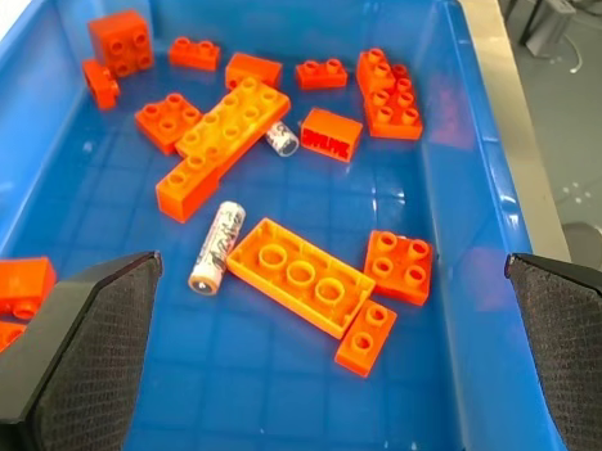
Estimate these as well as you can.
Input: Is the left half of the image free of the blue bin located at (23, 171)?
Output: No.
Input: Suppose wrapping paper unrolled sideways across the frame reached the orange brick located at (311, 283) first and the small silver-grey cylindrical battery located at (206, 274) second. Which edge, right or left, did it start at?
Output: Right.
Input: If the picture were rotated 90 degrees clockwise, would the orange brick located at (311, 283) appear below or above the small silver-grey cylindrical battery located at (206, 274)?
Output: Below.
